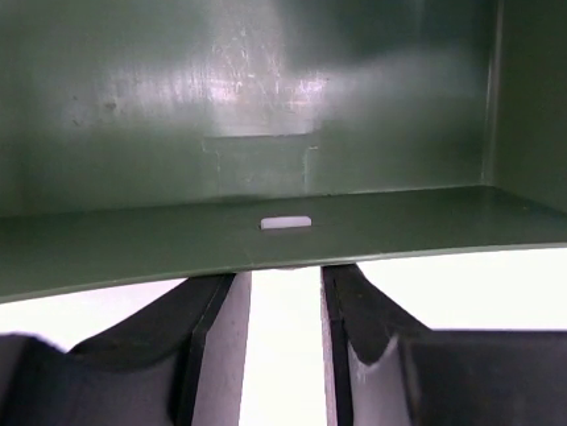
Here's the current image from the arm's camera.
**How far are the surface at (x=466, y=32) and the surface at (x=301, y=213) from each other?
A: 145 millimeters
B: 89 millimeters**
B: 89 millimeters

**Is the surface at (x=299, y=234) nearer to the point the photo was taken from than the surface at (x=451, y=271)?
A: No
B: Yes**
B: Yes

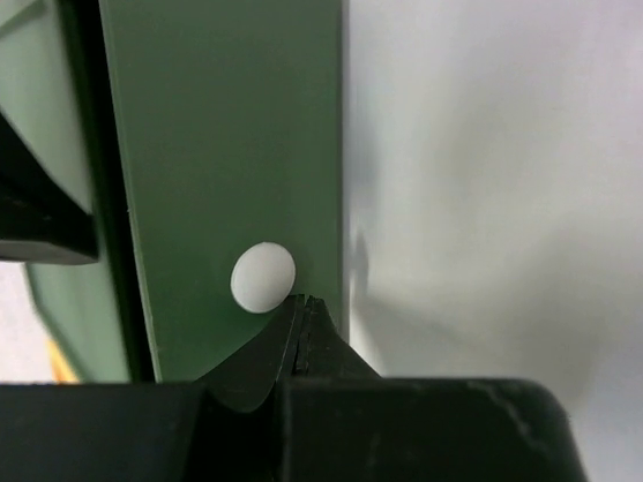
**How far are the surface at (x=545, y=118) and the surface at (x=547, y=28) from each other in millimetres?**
19 millimeters

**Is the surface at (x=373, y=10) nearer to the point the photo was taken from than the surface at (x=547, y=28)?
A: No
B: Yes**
A: No

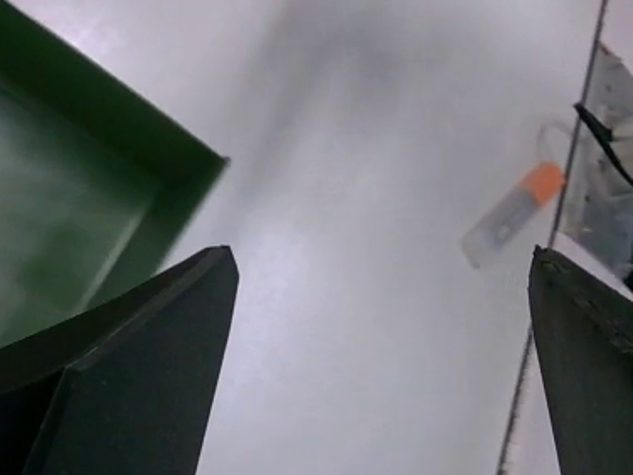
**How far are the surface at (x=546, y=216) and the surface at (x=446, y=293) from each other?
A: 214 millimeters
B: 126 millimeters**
B: 126 millimeters

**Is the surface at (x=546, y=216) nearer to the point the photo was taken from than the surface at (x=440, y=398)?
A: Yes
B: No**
B: No

